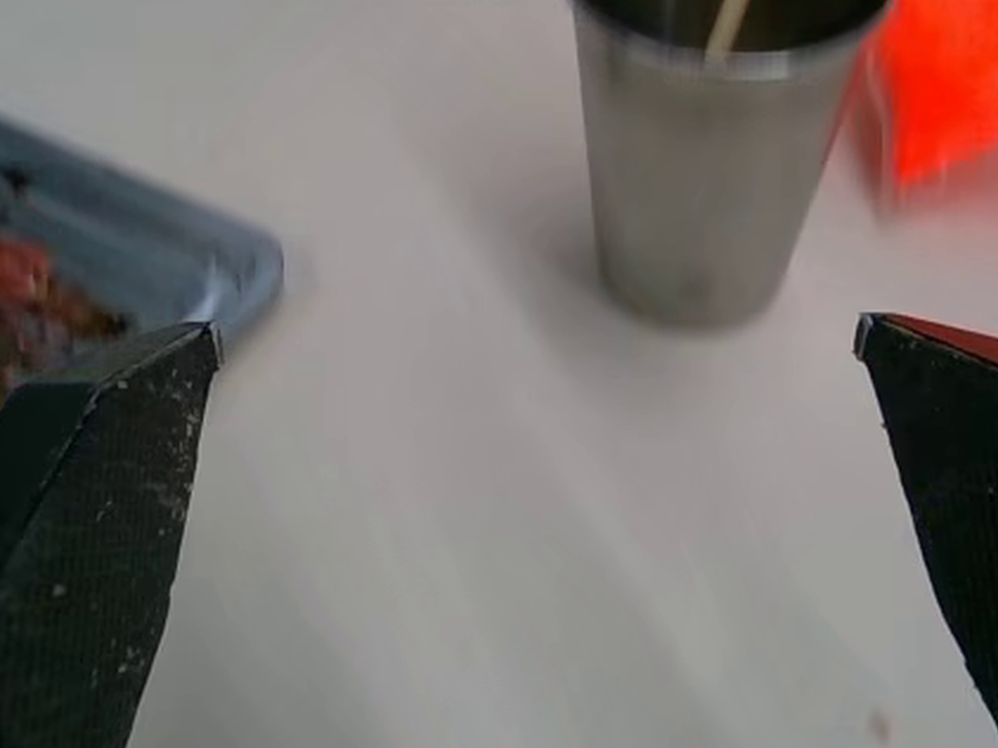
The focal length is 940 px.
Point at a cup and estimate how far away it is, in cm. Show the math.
Location: (708, 150)
Edges: (577, 53), (826, 149)
Apparent span = sqrt((826 - 577)^2 + (149 - 53)^2) = 267 px
Physical span: about 5.9 cm
Distance from the camera = focal length * physical span / apparent span = 940 * 5.9 / 267 = 20.8 cm
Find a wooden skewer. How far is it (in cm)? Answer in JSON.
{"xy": [717, 31], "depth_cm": 21.0}
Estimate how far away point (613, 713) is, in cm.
18.3
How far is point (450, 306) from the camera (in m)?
0.26
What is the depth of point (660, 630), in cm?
19.2
